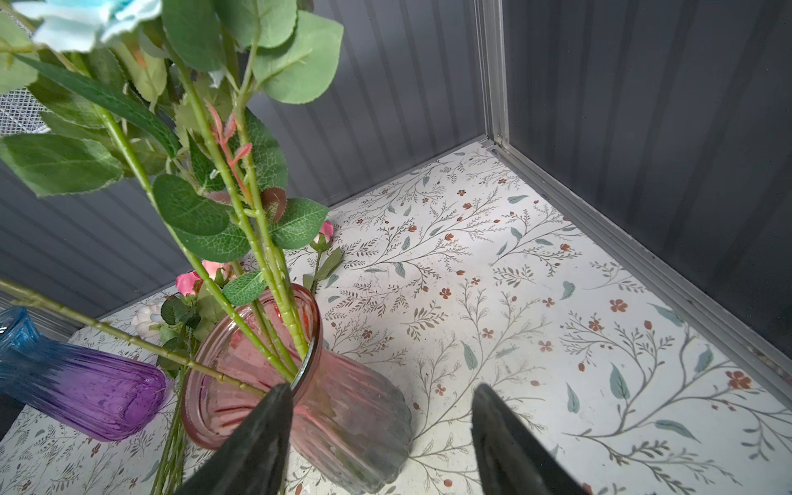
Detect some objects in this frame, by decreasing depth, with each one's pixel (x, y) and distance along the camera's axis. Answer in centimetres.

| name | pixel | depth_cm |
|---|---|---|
| white artificial flower | [148, 315] | 53.9 |
| pink artificial flower | [185, 282] | 51.5 |

